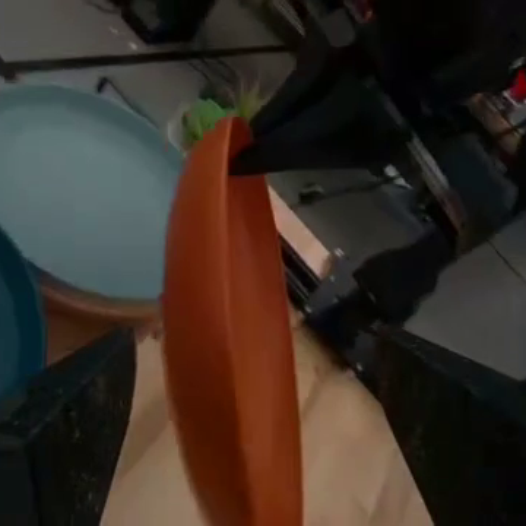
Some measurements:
The sideways correction needed to align the end effector with the pale blue plate @ (76, 190) is 4.2 inches left.
The along-axis distance from the fingertips to the pale blue plate @ (76, 190) works out to 8.7 inches.
